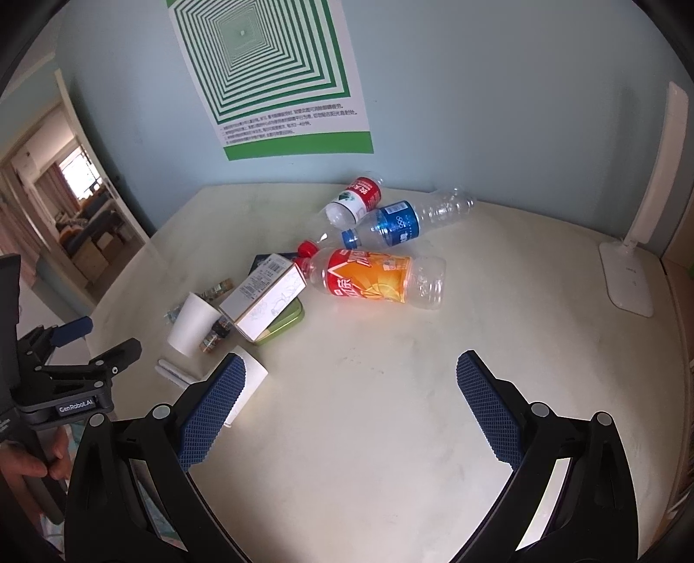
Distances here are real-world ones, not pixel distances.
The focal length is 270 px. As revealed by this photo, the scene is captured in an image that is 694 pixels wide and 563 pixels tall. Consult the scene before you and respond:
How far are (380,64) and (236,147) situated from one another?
489 mm

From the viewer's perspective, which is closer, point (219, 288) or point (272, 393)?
point (272, 393)

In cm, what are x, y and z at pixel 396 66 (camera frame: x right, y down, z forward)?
(7.7, -36.4, 33.5)

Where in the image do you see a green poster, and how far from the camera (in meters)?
(278, 78), 0.431 meters

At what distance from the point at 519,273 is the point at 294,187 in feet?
1.763

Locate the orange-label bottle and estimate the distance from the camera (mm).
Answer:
[378, 279], 314 mm

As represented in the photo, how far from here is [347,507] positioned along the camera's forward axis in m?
0.199

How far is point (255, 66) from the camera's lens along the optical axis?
416mm

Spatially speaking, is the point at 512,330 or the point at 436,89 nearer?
the point at 512,330

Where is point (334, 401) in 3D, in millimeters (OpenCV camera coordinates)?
(-19, 136, 281)

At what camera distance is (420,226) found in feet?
1.269

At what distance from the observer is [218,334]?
0.353 metres

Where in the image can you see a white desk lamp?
[638,243]

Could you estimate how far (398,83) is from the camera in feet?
1.184

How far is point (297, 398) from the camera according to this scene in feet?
0.957

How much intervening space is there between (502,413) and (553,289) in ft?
1.110

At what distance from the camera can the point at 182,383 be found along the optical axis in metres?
0.321

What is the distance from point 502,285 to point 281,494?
15.12 inches

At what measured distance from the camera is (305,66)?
389 millimetres

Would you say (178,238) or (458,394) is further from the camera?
(178,238)
